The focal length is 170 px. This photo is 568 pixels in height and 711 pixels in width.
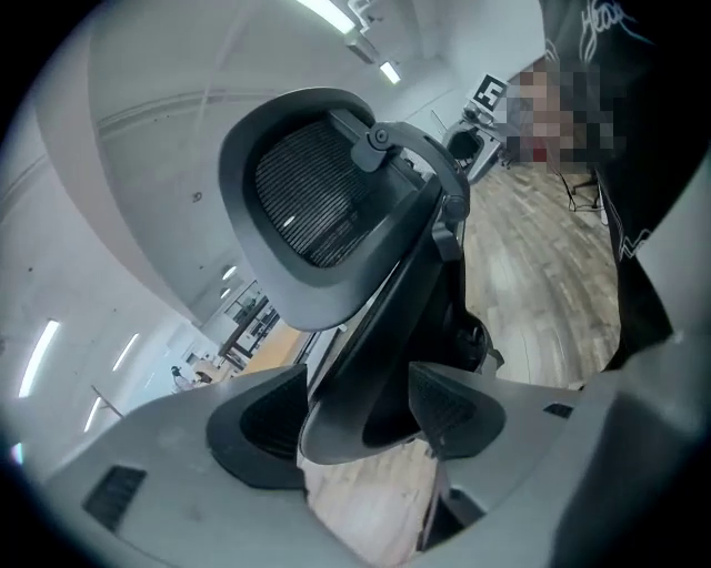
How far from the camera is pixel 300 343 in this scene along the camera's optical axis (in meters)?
0.954

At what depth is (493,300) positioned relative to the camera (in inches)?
41.26

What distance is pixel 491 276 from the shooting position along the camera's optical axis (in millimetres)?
1199

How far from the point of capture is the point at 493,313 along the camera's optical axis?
0.979 metres

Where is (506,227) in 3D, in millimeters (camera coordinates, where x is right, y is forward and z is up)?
(1579, 1408, 591)

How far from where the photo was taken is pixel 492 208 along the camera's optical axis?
1.818m

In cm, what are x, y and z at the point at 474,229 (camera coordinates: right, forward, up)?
(147.1, 182.1, 68.3)

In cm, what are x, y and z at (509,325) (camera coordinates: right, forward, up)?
(96.0, 83.9, -27.3)

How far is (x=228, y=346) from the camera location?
4.453ft

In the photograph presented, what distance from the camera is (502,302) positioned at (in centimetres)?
97.7

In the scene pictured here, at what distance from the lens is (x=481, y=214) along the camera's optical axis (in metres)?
1.915

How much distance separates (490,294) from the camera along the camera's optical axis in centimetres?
109.9
